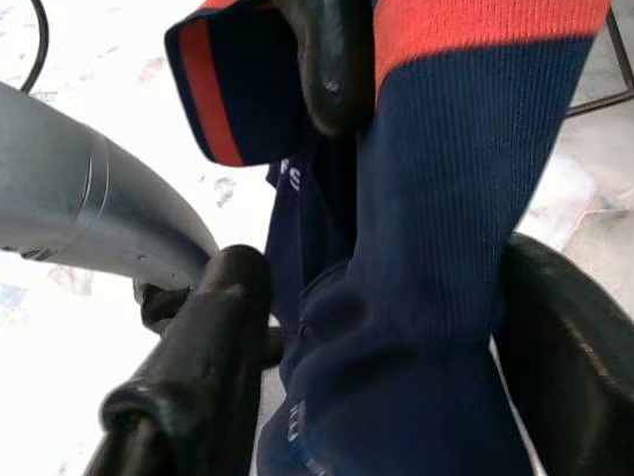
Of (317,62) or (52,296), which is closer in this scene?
(317,62)

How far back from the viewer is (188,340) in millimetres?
66

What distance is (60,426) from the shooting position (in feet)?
2.469

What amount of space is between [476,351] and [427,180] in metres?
0.031

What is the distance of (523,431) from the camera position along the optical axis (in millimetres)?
80

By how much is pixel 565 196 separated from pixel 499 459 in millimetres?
973

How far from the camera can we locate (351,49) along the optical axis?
3.16 inches

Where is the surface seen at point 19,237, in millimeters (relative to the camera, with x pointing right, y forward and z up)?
(-180, 283, 0)

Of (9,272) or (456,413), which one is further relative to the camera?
(9,272)

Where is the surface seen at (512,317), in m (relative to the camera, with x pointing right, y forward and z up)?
(0.035, 0.081, -0.014)

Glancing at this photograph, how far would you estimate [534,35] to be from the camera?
63 mm

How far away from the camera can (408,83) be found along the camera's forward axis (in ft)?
0.223

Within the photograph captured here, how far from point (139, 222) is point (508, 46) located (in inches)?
12.43

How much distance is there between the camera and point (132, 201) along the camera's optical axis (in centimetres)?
32.8

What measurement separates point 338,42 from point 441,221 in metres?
0.037

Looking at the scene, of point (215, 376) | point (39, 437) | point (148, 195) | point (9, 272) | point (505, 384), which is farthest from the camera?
point (9, 272)

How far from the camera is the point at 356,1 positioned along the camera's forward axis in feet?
0.259

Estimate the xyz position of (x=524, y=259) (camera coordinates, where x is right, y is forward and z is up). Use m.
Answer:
(0.037, 0.081, -0.004)

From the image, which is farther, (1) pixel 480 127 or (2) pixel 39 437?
(2) pixel 39 437

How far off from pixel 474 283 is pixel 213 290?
0.141ft

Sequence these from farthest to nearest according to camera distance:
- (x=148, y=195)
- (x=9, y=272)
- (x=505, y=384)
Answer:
1. (x=9, y=272)
2. (x=148, y=195)
3. (x=505, y=384)

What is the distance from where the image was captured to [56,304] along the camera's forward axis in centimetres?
84.6

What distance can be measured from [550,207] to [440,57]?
96.1cm
